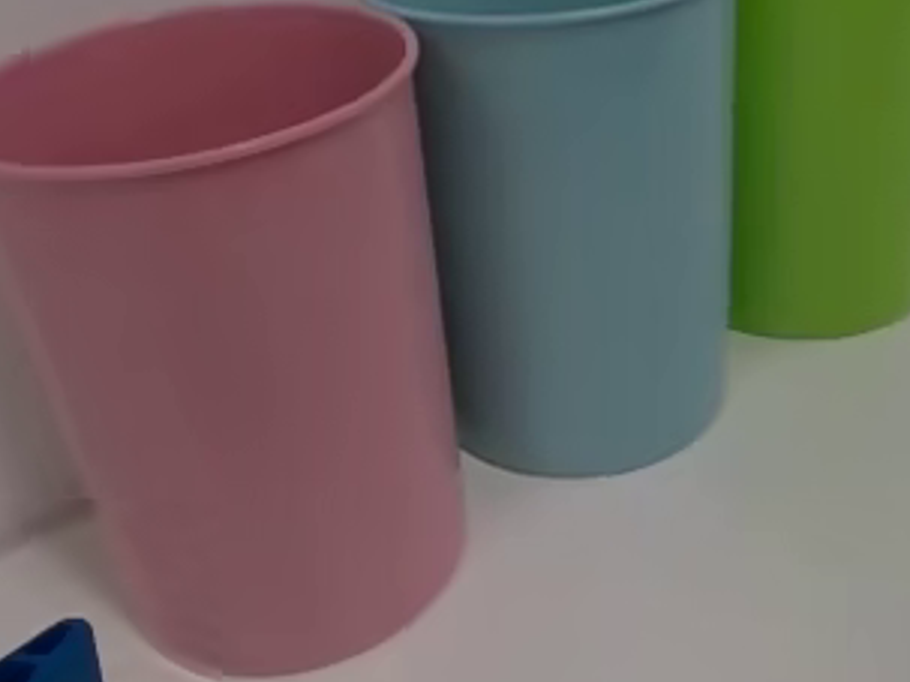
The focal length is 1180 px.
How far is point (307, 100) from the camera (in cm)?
48.9
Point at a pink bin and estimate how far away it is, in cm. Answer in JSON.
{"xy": [226, 337], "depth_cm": 38.2}
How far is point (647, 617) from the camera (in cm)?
47.6
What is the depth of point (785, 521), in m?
0.52
